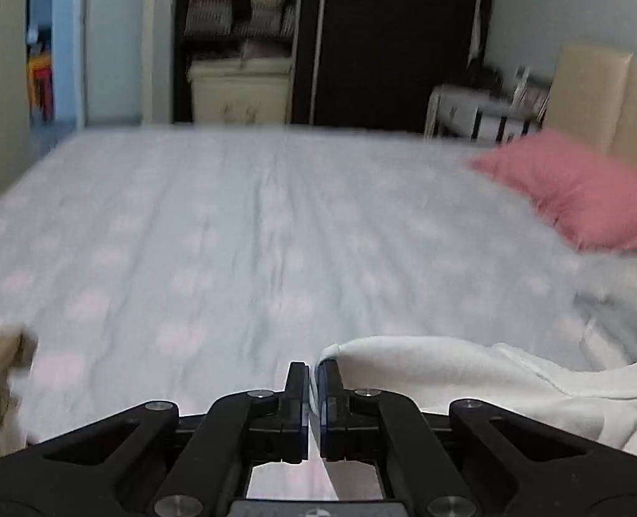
What distance separates the spot at <632, 202> from the camera?
A. 1.06 m
B. 0.28 m
C. 0.54 m
A.
Which is further off, the spot at <134, 85> or the spot at <530, 70>?
A. the spot at <134, 85>
B. the spot at <530, 70>
A.
Need depth of the spot at <25, 125> from the camera.
A. 4.37 m
B. 16.08 m
C. 8.38 m
D. 2.28 m
D.
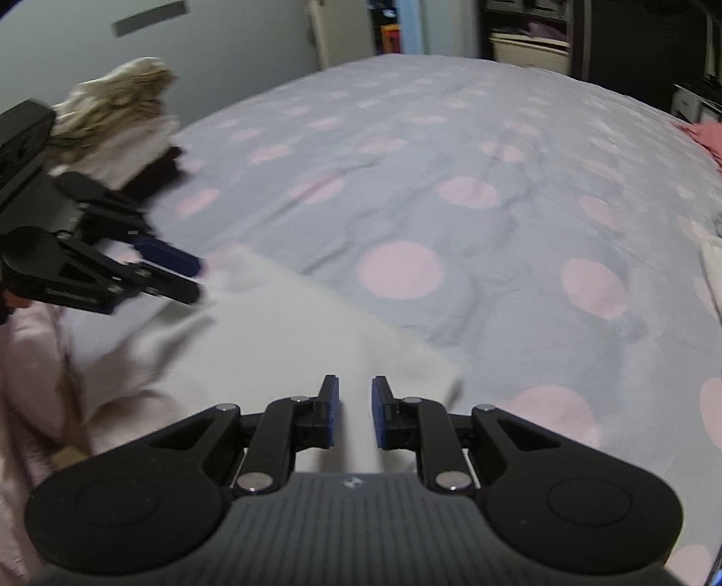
What distance separates the spot at <477, 176> from the camera?
A. 0.39 m
B. 1.54 m
C. 0.20 m
D. 0.78 m
A.
Which is further off, the spot at <542, 365> or the spot at <164, 148>?
A. the spot at <542, 365>
B. the spot at <164, 148>
B.
Need depth of the spot at <162, 198> from the camera.
A. 0.25 m
B. 0.13 m
C. 0.49 m
D. 0.94 m
C.
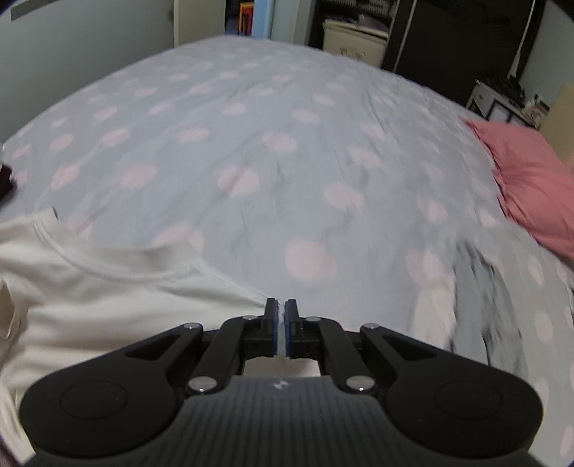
What distance separates the spot at <150, 29> from the camera?
A. 2.44 m
B. 1.39 m
C. 4.28 m
B.
Which is further off, the spot at <292, 207> or the spot at <292, 49>?
A. the spot at <292, 207>
B. the spot at <292, 49>
B.
Need depth of the spot at <416, 166> from the camera.
A. 0.56 m
B. 0.36 m
A.
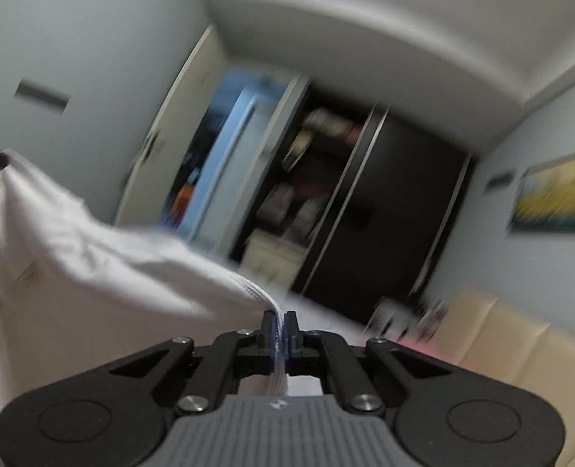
What distance separates the spot at <258, 14> from the camera?
A. 2.07 m
B. 1.48 m
A.
Which is further off, the spot at <390, 310> or the spot at <299, 241>?
A. the spot at <299, 241>
B. the spot at <390, 310>
A.
Need depth of the spot at <152, 65> from the camera.
A. 8.01 m
B. 1.92 m
C. 3.92 m
B.
